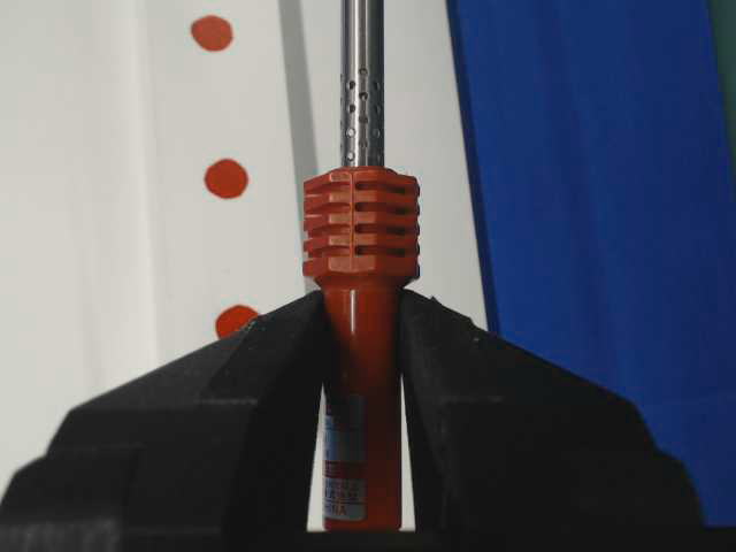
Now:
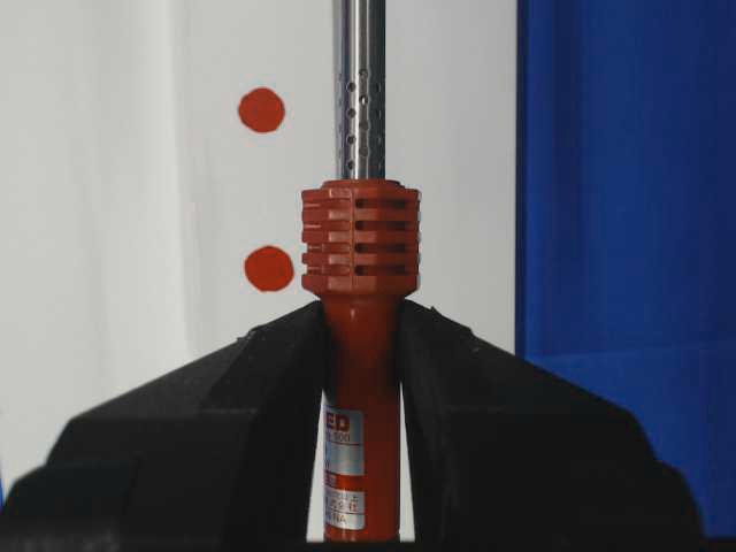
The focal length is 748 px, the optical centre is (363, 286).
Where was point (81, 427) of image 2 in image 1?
on the gripper
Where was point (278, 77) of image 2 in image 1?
[241, 150]
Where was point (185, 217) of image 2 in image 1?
[154, 279]
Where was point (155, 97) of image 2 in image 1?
[128, 170]
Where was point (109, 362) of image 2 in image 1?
hidden
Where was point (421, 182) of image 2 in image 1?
hidden
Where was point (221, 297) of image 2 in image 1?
hidden
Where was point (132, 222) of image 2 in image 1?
[103, 285]
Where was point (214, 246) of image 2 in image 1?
[182, 306]
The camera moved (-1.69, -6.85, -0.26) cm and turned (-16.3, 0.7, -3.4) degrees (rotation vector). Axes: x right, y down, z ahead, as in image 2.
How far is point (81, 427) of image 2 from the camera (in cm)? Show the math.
In image 1: it moves with the camera, so can't triangulate
Depth ≈ 7.8 cm
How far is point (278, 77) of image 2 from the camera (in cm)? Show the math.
In image 1: (241, 150)
Lens distortion: small
Corrected for the turn = (241, 150) rotated by (16.3, -0.7, 3.4) degrees = (235, -98)
Parallax in y = -98 - 77 = -175 px
Pixels from centre = -98 - 286 = -384 px
Depth = (focal length × move down - pixels from centre × move ahead) / parallax = (748 × (-6.85) - (-384) × (-0.26)) / (-175) = (-5123.8 - 99.84) / (-175) = -5223.64 / (-175) = 29.8 cm
